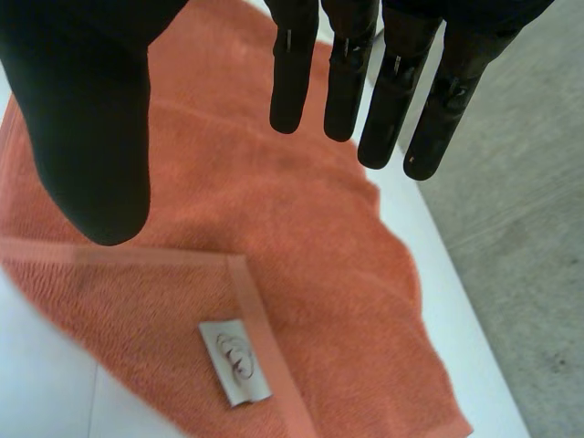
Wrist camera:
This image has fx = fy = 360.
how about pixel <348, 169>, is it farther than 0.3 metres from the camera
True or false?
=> true
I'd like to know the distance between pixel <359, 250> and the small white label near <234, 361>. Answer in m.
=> 0.210 metres
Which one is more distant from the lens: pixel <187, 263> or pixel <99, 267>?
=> pixel <187, 263>
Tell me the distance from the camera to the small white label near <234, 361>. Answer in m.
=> 0.232 metres
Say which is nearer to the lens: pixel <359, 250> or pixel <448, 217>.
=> pixel <359, 250>
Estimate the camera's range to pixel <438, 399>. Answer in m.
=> 0.352 metres
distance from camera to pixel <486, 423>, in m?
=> 0.415 metres
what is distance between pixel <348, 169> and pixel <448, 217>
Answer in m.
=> 0.272 metres
